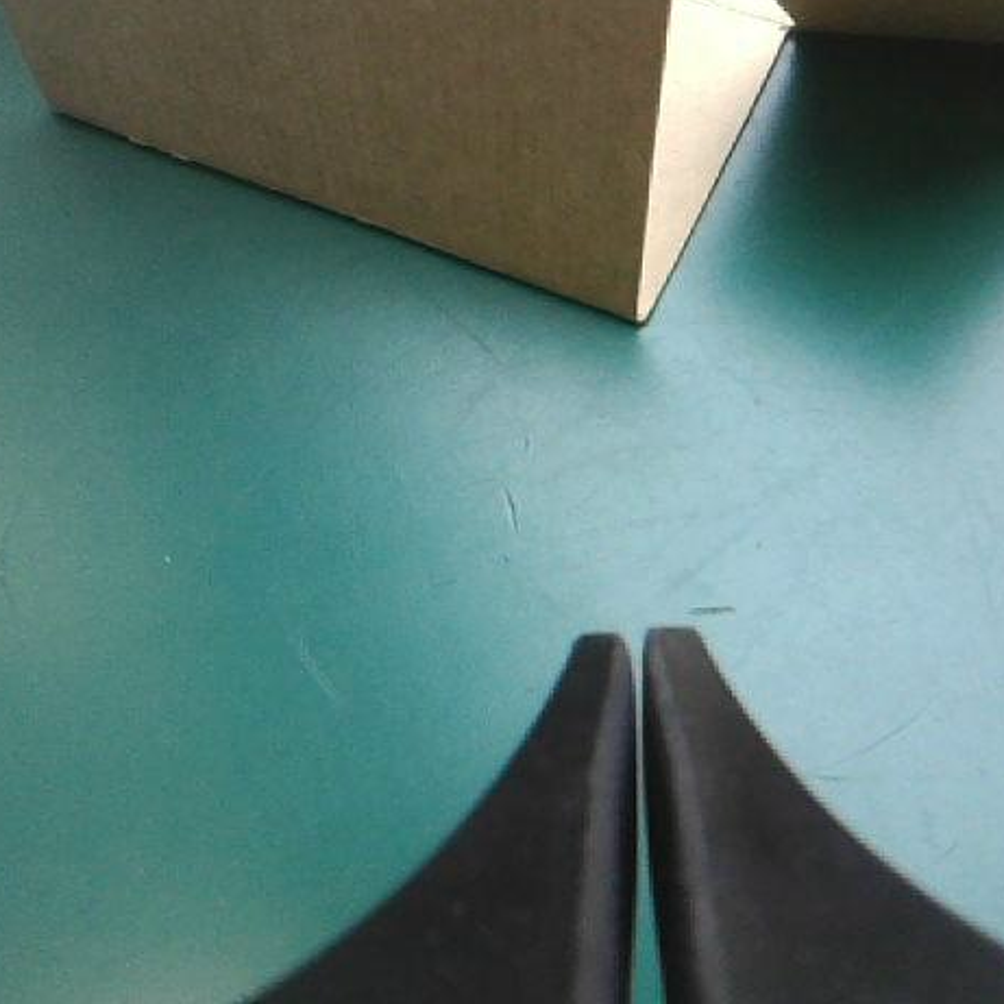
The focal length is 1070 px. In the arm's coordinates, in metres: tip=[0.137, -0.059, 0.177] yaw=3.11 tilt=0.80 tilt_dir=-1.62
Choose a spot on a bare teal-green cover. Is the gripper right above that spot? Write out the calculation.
Bare teal-green cover: pixel (264, 615)
Where the gripper would land: (628, 814)
Gap right in the image ≈ -0.080 m
Gap up in the image ≈ 0.044 m
Image right, in the arm's axes = (cos(yaw), sin(yaw)) = (cos(3.11), sin(3.11)) = (-1.000, 0.032)
Image up, in the arm's axes = (-sin(yaw), cos(yaw)) = (-0.032, -1.000)
Move = gap right × image right + gap up × image up = -0.080 × (-1.000, 0.032) + 0.044 × (-0.032, -1.000) = (0.079, -0.047) m
Target = tip + move = (0.137, -0.059) + (0.079, -0.047) = (0.216, -0.106) m
Length of the move = √(0.079² + (-0.047)²) = 0.092 m
Lined up (within 0.02 m)? 0.092 ≥ 0.02, so no
